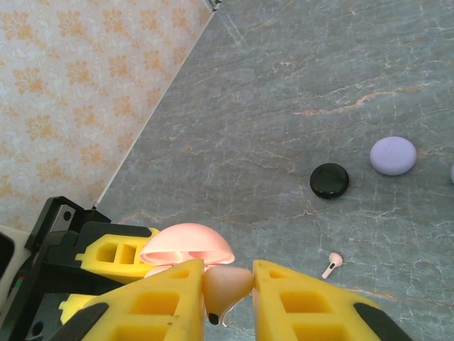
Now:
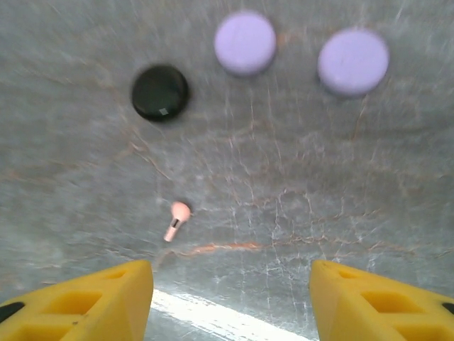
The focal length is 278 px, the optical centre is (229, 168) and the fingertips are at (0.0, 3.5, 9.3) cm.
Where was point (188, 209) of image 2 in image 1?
[341, 259]
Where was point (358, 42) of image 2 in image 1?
out of view
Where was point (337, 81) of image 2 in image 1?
out of view
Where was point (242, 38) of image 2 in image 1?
[390, 151]
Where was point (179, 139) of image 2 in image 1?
[338, 211]
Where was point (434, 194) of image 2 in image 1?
out of view
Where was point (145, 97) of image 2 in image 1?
[320, 182]
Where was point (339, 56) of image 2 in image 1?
out of view
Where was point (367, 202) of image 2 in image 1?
out of view
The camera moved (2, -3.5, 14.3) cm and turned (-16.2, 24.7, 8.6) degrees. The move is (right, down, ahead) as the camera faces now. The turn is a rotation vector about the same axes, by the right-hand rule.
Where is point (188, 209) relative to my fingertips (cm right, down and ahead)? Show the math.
Match in image 1: (341, 259)
Lens distortion: small
With the camera's turn undone = (341, 259) rotated by (16.2, -24.7, -8.6) degrees = (219, 166)
Disparity in y = 166 - 209 = -43 px
Pixels from centre = 166 - 168 = -2 px
Depth = (focal length * move down - pixels from centre * move ahead) / disparity = (278 * (-3.5) - (-2) * 14.3) / (-43) = (-973 - (-28.6)) / (-43) = -944.4 / (-43) = 22.0 cm
Right of the camera = (x - centre x) * depth / focal length = (188 - 229) * 22.0 / 278 = -3.2 cm
Down from the camera = (y - centre y) * depth / focal length = (209 - 168) * 22.0 / 278 = 3.2 cm
Offset = (right, down, depth) - fingertips = (-3.2, 3.2, 22.0) - (0.0, 3.5, 9.3) = (-3.2, -0.3, 12.7) cm
Between the fingers? no
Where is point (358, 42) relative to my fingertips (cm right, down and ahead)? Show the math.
Match in image 1: out of view, so can't triangulate
Depth: about 20.0 cm
Right of the camera = (x - centre x) * depth / focal length = (358 - 229) * 20.0 / 278 = 9.3 cm
Down from the camera = (y - centre y) * depth / focal length = (42 - 168) * 20.0 / 278 = -9.1 cm
Offset = (right, down, depth) - fingertips = (9.3, -9.1, 20.0) - (0.0, 3.5, 9.3) = (9.3, -12.6, 10.7) cm
Between the fingers? no
